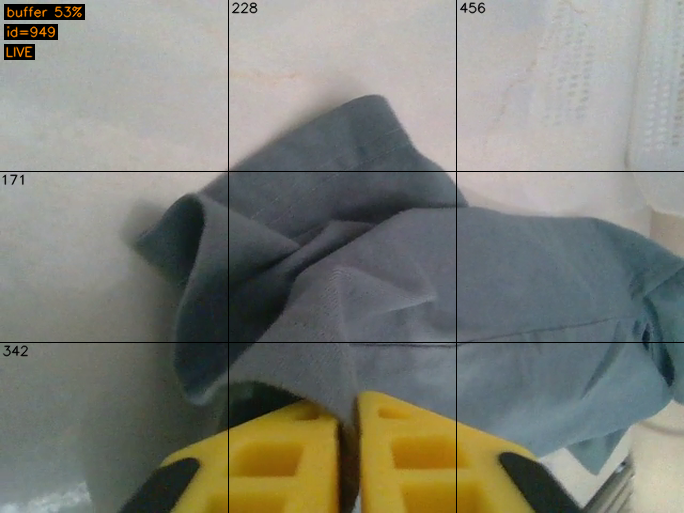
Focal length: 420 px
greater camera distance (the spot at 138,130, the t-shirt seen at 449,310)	the t-shirt seen at 449,310
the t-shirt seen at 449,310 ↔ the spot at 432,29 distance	13 cm
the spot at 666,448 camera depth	66 cm
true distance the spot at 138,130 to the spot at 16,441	8 cm
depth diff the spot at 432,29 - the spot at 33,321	10 cm
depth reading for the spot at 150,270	11 cm
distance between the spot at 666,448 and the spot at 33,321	87 cm
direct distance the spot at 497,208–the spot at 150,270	21 cm
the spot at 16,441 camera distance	9 cm
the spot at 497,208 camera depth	26 cm
